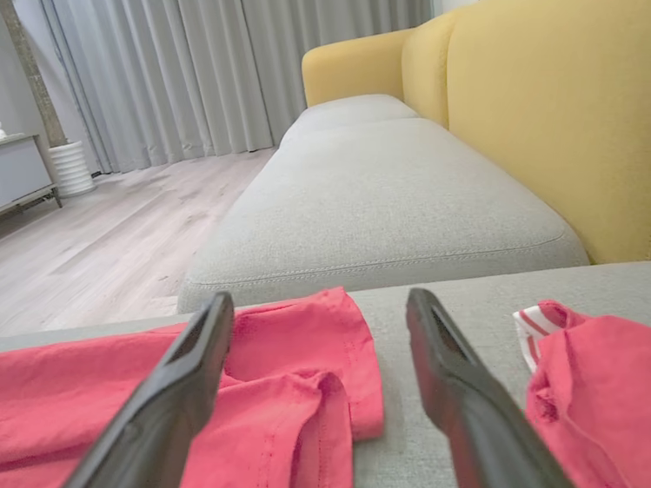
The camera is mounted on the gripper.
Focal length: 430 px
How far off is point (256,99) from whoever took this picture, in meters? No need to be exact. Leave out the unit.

3.46

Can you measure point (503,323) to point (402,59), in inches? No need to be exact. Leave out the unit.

94

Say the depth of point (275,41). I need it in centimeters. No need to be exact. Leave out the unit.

330

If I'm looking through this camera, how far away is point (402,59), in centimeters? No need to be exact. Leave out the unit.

244

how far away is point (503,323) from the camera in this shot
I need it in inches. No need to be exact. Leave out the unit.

12

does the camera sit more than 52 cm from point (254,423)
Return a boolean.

false

